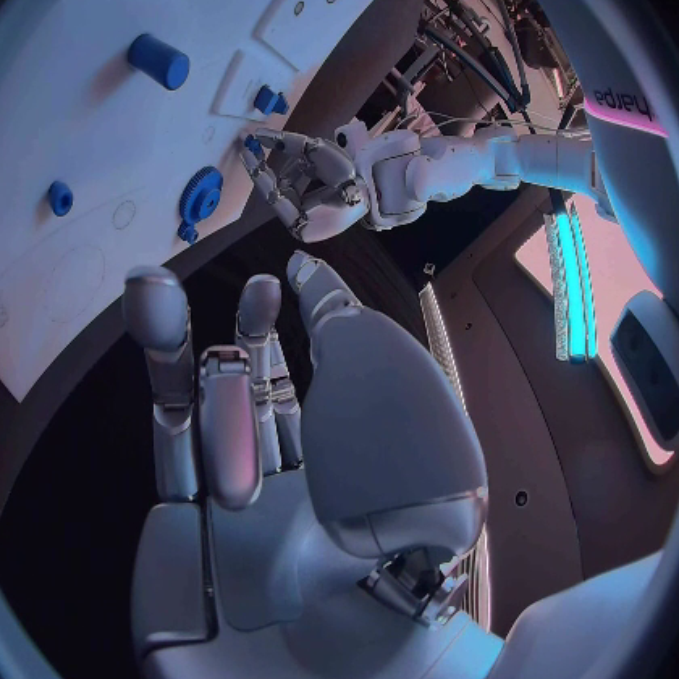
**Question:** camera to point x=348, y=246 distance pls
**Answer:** 1.98 meters, roughly.

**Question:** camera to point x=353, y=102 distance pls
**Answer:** 0.44 meters, roughly.

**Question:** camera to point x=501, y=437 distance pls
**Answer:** 1.18 meters, roughly.

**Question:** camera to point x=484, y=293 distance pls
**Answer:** 1.90 meters, roughly.

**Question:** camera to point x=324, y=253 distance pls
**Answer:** 1.63 meters, roughly.

